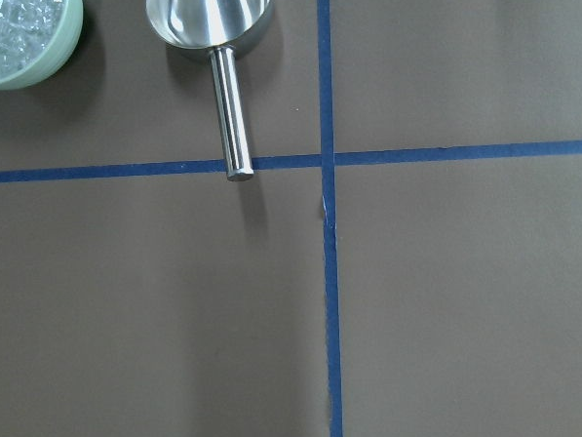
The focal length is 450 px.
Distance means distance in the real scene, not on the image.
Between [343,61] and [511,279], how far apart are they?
0.210 meters

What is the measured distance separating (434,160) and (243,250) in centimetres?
16.5

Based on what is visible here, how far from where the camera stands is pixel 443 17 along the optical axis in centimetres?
35.0

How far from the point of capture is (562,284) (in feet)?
1.088

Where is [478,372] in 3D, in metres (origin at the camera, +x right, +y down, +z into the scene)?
(0.140, 0.115, 0.336)

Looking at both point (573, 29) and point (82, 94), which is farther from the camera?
point (82, 94)

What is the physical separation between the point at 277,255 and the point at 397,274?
94 millimetres

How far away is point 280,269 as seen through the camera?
14.04 inches

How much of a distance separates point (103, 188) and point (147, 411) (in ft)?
0.609

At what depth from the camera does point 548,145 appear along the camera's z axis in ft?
1.106

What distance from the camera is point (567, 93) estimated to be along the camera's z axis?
1.105 ft

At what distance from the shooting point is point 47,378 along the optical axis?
37.6 cm

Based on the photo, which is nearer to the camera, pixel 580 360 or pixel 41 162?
pixel 580 360

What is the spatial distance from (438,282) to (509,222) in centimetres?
6.9

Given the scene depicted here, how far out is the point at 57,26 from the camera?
1.137ft

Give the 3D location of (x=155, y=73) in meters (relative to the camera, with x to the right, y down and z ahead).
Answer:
(-0.113, -0.120, 0.375)

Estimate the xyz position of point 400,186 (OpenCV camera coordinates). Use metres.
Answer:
(0.084, -0.024, 0.348)

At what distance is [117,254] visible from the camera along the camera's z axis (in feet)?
1.224

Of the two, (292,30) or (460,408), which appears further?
(292,30)

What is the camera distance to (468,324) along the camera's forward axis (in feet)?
1.109

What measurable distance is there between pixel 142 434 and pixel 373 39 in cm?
36.6
